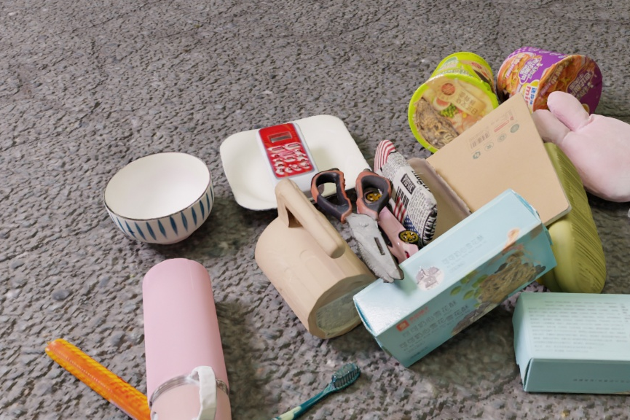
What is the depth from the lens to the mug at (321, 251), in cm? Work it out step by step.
Opposite edges: (282, 180), (342, 334)
Real size parallel to the image plane ≈ 15.6 cm
Size in the image = sqrt((342 - 282)^2 + (334 - 180)^2) = 165 px
Focal length ≈ 670 px
Depth = focal length * real size / size in the image = 670 * 15.6 / 165 = 63.3 cm
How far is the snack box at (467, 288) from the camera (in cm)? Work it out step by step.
Opposite edges: (372, 336), (542, 221)
Real size parallel to the image plane ≈ 18.2 cm
Size in the image = sqrt((542 - 372)^2 + (336 - 221)^2) = 205 px
Depth = focal length * real size / size in the image = 670 * 18.2 / 205 = 59.5 cm
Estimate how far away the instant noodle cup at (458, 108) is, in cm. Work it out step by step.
Opposite edges: (410, 127), (491, 67)
Real size parallel to the image plane ≈ 12.9 cm
Size in the image = sqrt((491 - 410)^2 + (127 - 67)^2) = 101 px
Depth = focal length * real size / size in the image = 670 * 12.9 / 101 = 85.6 cm
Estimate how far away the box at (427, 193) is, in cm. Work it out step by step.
Opposite edges: (376, 146), (446, 230)
Real size parallel to the image plane ≈ 11.8 cm
Size in the image = sqrt((446 - 376)^2 + (230 - 146)^2) = 109 px
Depth = focal length * real size / size in the image = 670 * 11.8 / 109 = 72.5 cm
